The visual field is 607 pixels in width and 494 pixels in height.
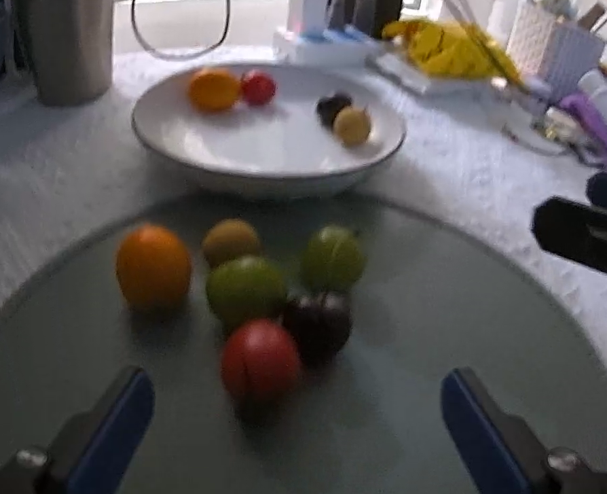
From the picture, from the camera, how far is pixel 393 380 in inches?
6.44

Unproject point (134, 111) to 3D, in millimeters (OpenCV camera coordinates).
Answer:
(-105, -85, 236)

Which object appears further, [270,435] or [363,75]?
[363,75]

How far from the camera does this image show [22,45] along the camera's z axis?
25.7 centimetres

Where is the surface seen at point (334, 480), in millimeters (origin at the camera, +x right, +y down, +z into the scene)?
(11, 82, 131)

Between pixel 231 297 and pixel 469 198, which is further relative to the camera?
pixel 469 198

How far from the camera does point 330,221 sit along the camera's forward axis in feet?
0.753

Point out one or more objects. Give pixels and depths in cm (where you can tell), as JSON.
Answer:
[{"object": "dark plum", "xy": [318, 325], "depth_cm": 15.2}, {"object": "green fruit", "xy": [243, 291], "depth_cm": 15.7}, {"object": "grey mat", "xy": [500, 315], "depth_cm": 19.6}, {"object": "red fruit", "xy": [259, 359], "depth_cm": 13.1}, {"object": "brownish fruit", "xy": [230, 242], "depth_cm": 18.0}, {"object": "white plate", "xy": [228, 159]}]

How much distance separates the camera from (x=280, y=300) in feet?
0.526

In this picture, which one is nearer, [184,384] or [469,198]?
[184,384]

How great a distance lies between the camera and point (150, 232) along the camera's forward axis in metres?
0.163

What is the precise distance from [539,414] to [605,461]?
0.048m

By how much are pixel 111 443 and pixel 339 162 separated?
0.218 m

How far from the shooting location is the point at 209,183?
207 mm

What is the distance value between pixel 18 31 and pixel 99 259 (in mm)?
232

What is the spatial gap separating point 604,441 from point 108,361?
0.759ft

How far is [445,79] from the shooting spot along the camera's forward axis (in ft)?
1.235

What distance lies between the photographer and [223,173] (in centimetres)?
19.6
